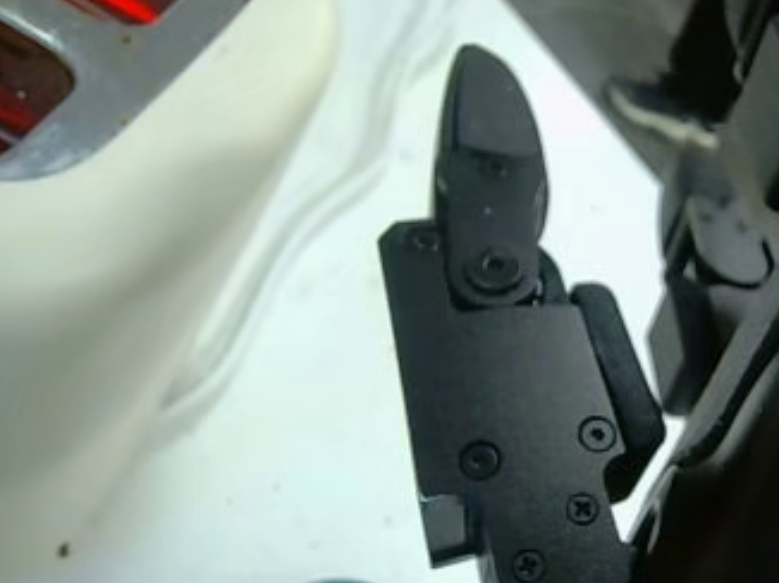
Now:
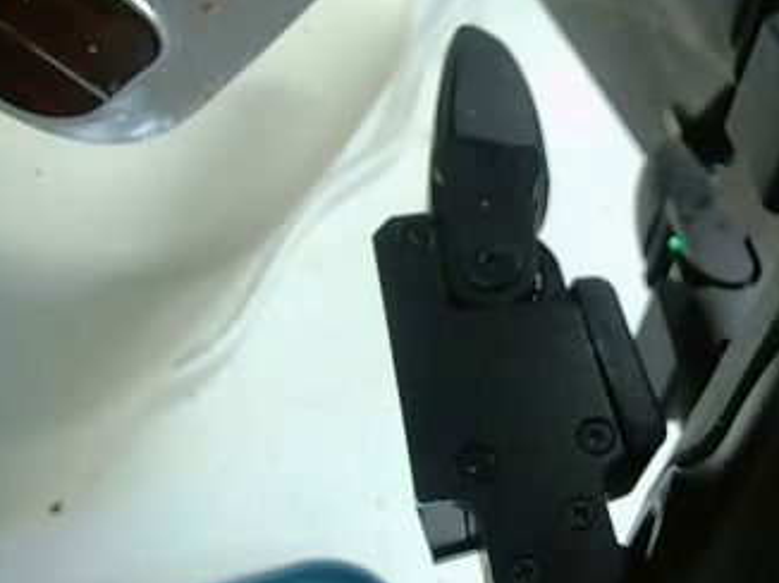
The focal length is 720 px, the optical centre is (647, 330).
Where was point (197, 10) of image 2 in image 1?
[114, 43]
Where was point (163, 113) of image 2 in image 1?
[79, 145]
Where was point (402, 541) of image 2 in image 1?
[412, 558]
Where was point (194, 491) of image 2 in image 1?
[200, 523]
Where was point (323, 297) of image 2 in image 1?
[315, 322]
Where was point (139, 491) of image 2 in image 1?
[145, 528]
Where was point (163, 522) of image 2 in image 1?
[171, 556]
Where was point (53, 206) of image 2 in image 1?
out of view
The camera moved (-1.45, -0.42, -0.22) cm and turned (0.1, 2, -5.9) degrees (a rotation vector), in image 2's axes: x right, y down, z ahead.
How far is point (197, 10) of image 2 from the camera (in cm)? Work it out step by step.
Match in image 1: (114, 43)
Lens distortion: small
With the camera's turn undone = (114, 43) rotated by (-0.1, -2, 5.9) degrees = (108, -19)
Disparity in x = 108 - 197 = -89 px
Pixels from centre = 108 - 647 = -539 px
Depth = (focal length * move right - pixels from centre * move ahead) / disparity = (720 * (-1.45) - (-539) * (-0.22)) / (-89) = (-1044 - 118.58) / (-89) = -1162.58 / (-89) = 13.1 cm
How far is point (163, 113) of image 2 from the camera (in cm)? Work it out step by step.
Match in image 1: (79, 145)
Lens distortion: small
With the camera's turn undone = (79, 145) rotated by (-0.1, -2, 5.9) degrees = (60, 81)
Disparity in x = 60 - 163 = -103 px
Pixels from centre = 60 - 647 = -587 px
Depth = (focal length * move right - pixels from centre * move ahead) / disparity = (720 * (-1.45) - (-587) * (-0.22)) / (-103) = (-1044 - 129.14) / (-103) = -1173.14 / (-103) = 11.4 cm
